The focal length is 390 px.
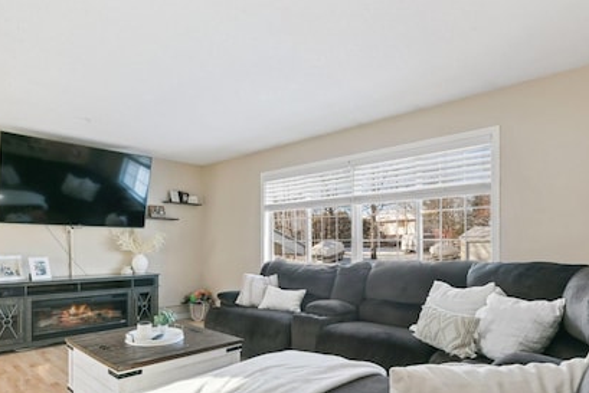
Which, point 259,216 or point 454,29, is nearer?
point 454,29

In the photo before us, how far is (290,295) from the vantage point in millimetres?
3852

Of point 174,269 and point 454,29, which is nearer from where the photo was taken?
point 454,29

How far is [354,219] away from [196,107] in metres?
2.04

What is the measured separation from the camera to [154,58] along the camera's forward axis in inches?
105

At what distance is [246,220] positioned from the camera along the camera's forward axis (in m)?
5.43

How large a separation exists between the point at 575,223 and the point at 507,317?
1200mm

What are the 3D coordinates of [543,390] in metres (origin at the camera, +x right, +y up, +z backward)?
(0.56, -0.45, -0.90)

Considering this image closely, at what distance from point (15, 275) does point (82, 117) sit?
1.91m

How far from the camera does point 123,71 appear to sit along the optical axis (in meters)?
2.84

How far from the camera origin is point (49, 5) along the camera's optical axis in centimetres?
206

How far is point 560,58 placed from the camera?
2962 mm

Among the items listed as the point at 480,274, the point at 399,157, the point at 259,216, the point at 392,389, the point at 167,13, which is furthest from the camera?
the point at 259,216

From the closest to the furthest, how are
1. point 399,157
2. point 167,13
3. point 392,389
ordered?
point 392,389, point 167,13, point 399,157

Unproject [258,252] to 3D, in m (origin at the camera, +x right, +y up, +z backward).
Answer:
(-0.51, -0.78, -5.19)

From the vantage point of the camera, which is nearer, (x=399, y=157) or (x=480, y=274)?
(x=480, y=274)

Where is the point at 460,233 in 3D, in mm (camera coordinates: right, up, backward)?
(1474, -362, -3675)

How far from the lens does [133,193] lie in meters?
5.03

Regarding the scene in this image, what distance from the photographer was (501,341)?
2.26 meters

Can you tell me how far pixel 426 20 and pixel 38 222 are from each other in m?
4.25

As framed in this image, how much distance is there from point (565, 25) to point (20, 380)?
4.59m

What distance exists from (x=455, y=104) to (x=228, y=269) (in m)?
3.56

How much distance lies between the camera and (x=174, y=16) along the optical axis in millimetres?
2223
